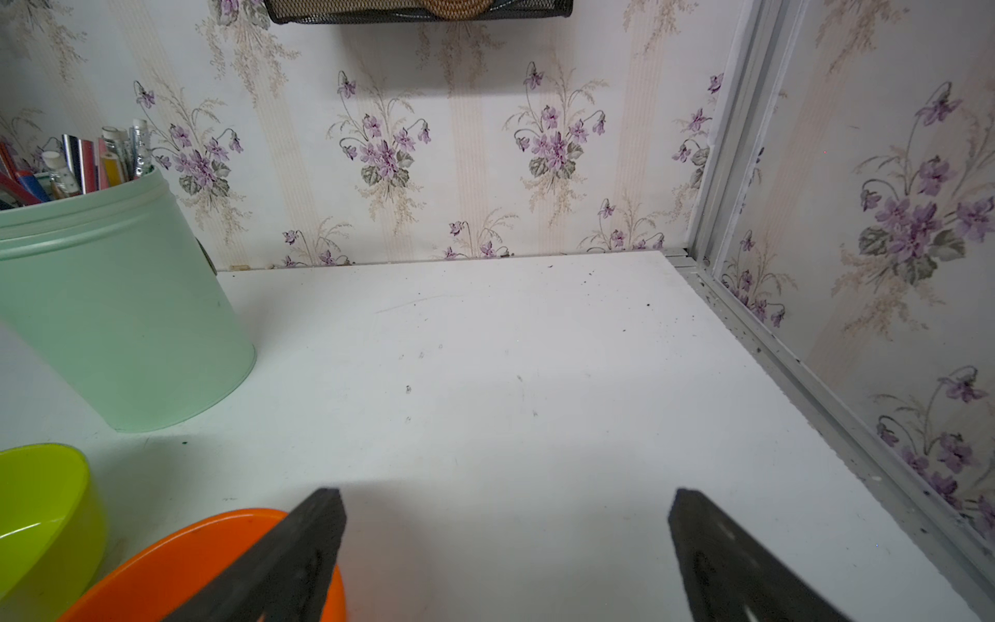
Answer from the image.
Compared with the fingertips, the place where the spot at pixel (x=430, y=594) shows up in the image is lower.
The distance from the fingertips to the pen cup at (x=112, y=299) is 10.8 inches.
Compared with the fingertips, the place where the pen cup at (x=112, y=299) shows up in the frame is higher.
